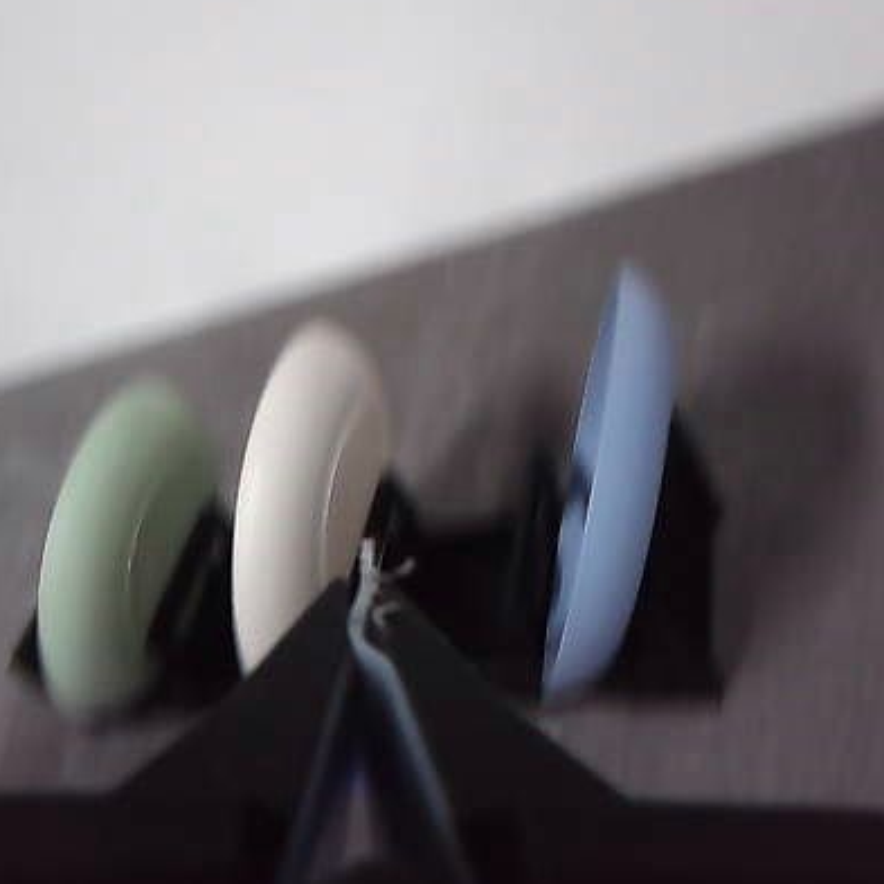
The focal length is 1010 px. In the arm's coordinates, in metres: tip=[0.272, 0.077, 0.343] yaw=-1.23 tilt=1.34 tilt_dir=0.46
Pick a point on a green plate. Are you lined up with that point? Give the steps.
Green plate: pixel (124, 536)
Going straight down, the gripper lands: below the picture
Gap right in the picture ~ -0.236 m
Gap up in the picture ~ 0.306 m
Picture right, in the arm's axes = (cos(yaw), sin(yaw)) = (cos(-1.23), sin(-1.23)) = (0.334, -0.942)
Picture up, in the arm's axes = (-sin(yaw), cos(yaw)) = (0.942, 0.334)
Move = gap right * picture right + gap up * picture up = -0.236 * (0.334, -0.942) + 0.306 * (0.942, 0.334) = (0.209, 0.325) m
Goal = tip + move = (0.272, 0.077) + (0.209, 0.325) = (0.481, 0.402) m
Distance to move = sqrt(0.209**2 + 0.325**2) = 0.386 m
Lined up (within 0.02 m)? 0.386 >= 0.02, so no
